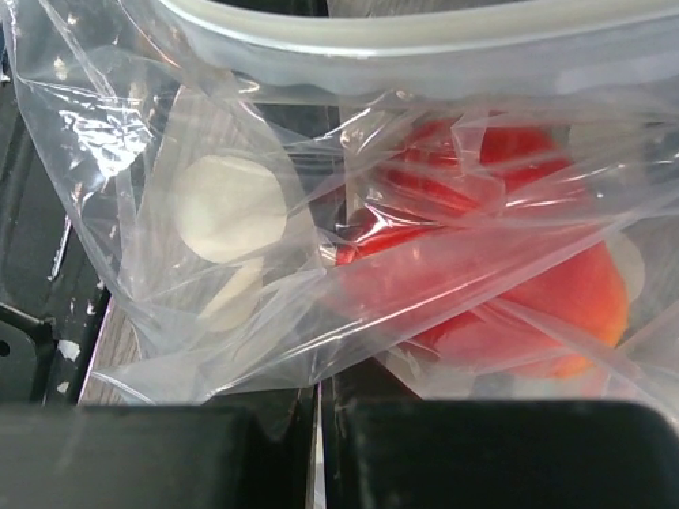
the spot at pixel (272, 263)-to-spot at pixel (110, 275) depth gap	0.027 metres
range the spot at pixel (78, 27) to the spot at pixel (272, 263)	0.103 metres
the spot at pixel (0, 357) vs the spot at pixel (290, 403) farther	the spot at pixel (0, 357)
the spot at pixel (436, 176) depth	0.134 metres
